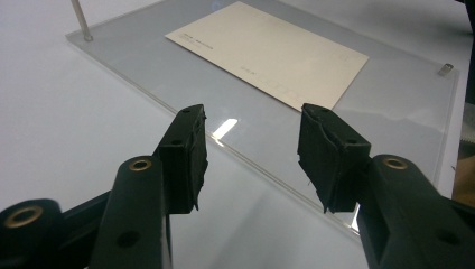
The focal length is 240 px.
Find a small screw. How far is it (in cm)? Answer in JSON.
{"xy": [446, 68], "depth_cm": 27.1}
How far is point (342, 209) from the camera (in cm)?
8.6
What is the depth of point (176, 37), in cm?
26.3
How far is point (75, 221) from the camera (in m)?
0.065
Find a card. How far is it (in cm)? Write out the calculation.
Pixel: (269, 50)
Opposite edges: (191, 22), (346, 89)
Size in pixels = sqrt((346 - 191)^2 + (89 - 22)^2) = 169 px
Real size ≈ 19.0 cm
Depth = focal length * real size / size in pixels = 240 * 19.0 / 169 = 27.0 cm
